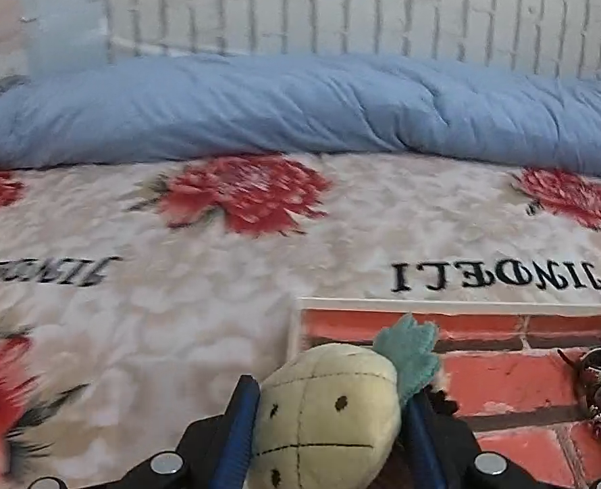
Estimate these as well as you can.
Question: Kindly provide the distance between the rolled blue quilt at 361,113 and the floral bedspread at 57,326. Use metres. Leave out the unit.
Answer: 0.564

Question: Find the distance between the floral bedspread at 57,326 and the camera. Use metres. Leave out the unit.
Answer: 0.350

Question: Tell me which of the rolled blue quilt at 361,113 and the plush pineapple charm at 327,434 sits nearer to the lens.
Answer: plush pineapple charm

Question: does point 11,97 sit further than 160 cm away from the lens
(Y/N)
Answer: N

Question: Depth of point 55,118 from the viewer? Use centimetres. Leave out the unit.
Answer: 68.1

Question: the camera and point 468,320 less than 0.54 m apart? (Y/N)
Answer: Y

